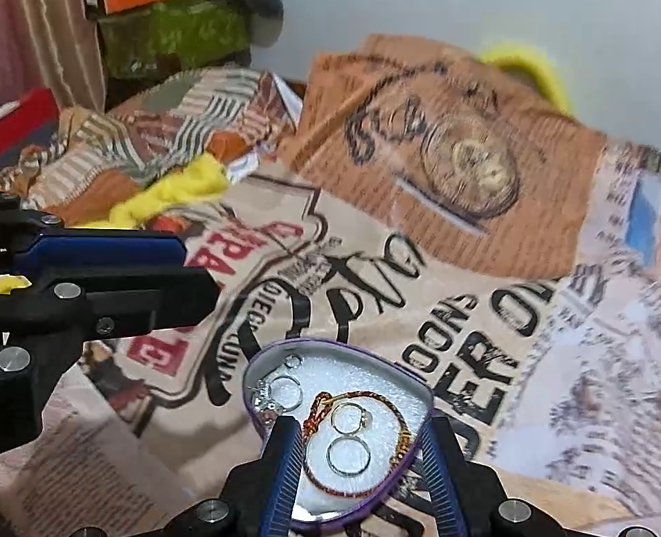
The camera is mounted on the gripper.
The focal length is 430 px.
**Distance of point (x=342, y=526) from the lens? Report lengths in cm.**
18.9

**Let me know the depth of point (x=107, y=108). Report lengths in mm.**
1543

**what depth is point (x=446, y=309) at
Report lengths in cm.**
26.9

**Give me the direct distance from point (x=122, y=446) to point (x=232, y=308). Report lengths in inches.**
4.5

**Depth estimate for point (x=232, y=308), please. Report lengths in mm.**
275

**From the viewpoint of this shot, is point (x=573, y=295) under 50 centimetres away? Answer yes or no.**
Yes.

